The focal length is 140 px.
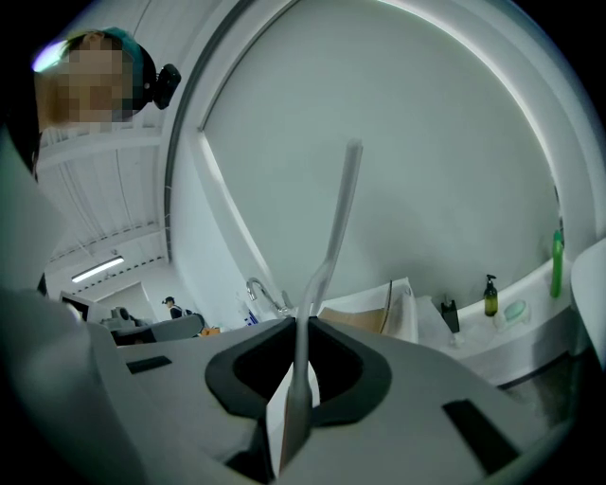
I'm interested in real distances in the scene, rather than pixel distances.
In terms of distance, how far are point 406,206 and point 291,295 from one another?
79.8cm

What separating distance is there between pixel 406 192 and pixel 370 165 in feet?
0.528

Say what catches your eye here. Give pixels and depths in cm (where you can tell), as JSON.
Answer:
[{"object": "grey wall panel", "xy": [426, 170], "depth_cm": 35.7}, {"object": "squeegee", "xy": [333, 227]}]

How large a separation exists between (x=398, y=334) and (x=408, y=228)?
1.205 feet

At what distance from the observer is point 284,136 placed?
606mm

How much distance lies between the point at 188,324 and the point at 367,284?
2.064 ft

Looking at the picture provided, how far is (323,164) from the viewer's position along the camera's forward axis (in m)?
0.550

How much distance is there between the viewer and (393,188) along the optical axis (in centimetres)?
43.6

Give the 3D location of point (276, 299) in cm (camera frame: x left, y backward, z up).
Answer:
(17.7, -90.0, -37.5)

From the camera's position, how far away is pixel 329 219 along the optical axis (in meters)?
0.610

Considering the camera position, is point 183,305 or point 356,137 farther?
point 183,305

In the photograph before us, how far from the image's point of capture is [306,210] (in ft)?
2.167

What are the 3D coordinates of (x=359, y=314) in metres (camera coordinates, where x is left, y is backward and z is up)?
(-0.168, -0.390, -0.214)

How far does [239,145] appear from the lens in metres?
0.794

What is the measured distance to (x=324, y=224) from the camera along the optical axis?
630 mm

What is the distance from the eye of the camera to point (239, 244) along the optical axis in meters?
0.895

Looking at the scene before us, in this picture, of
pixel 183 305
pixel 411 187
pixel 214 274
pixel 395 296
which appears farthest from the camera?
pixel 183 305

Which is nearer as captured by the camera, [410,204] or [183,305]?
[410,204]
